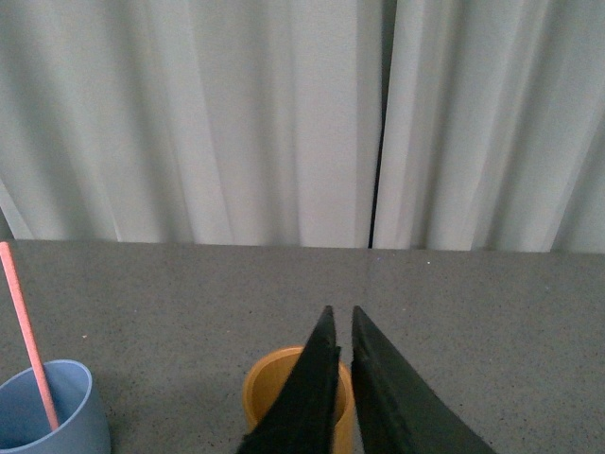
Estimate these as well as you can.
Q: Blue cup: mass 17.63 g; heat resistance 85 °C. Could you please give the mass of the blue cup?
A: The mass of the blue cup is 17.63 g.
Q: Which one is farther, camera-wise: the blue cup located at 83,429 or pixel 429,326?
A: Pixel 429,326, I'd say.
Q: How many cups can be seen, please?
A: Two cups
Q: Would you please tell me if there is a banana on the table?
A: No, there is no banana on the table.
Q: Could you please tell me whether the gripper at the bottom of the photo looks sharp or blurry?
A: The gripper looks blurry.
